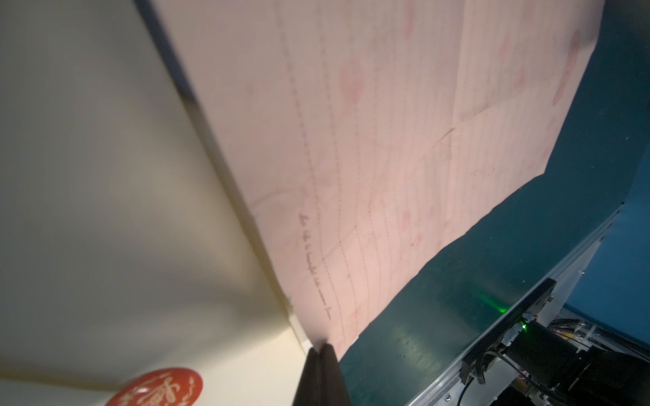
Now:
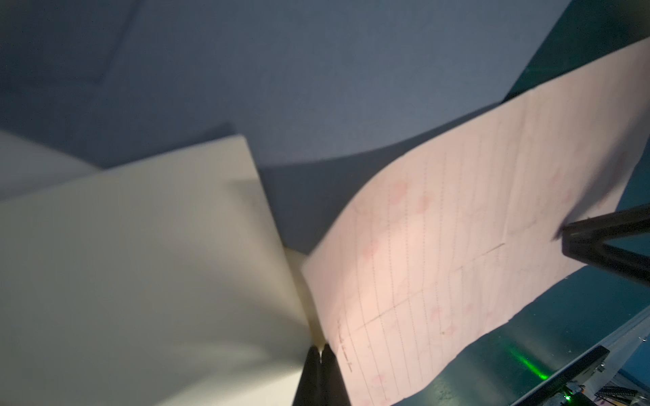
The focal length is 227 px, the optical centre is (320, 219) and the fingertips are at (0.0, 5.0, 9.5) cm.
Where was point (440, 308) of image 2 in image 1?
[409, 211]
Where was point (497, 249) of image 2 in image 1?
[448, 136]
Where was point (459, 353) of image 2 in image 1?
[422, 268]
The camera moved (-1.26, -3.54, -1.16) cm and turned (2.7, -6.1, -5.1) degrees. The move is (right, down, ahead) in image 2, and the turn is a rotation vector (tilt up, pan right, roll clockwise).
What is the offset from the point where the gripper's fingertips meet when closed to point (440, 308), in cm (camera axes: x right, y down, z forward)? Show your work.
In image 1: (409, 211)
Lens distortion: small, but non-square pixels can throw off triangulation
Depth ≈ 11.9 cm
Right of the camera ≈ 6.3 cm
Down from the camera ≈ 4.3 cm
From the fingertips = (right, down, depth) - fingertips = (6.3, 4.3, 11.9) - (0.0, 5.0, 9.5) = (6.3, -0.7, 2.4) cm
Between the fingers? no
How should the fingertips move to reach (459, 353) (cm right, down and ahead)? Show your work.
In image 1: (422, 268)
Lens distortion: small, but non-square pixels can throw off triangulation
Depth ≈ 15.4 cm
Right of the camera ≈ 9.4 cm
Down from the camera ≈ 8.5 cm
From the fingertips = (right, down, depth) - fingertips = (9.4, 8.5, 15.4) - (0.0, 5.0, 9.5) = (9.4, 3.5, 5.9) cm
Between the fingers? no
